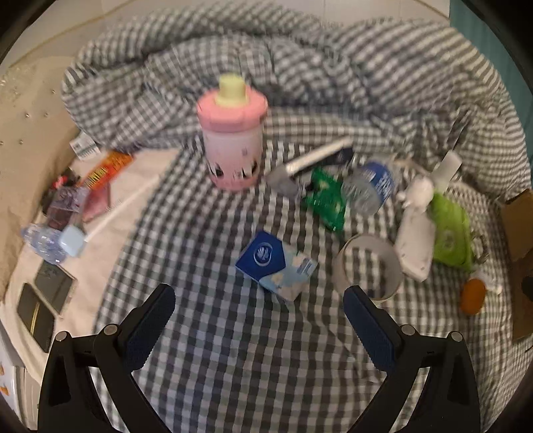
1. If I drag the pink panda cup seen at (232, 112) straight toward the tape roll seen at (374, 244), which way does it move in the image, right or left?
(1) left (2) right
2
2. Would the navy tissue pack seen at (270, 262) have to move rightward in the image to sit directly above or below the tape roll seen at (374, 244)?
(1) yes (2) no
1
3. Rotating the picture 90 degrees counterclockwise, which would sit farther right, the navy tissue pack seen at (270, 262) or the pink panda cup seen at (232, 112)?
(1) the navy tissue pack (2) the pink panda cup
1
4. After turning the picture upside down, would the tape roll seen at (374, 244) end up nearer the top edge than the pink panda cup seen at (232, 112)?
(1) yes (2) no
1
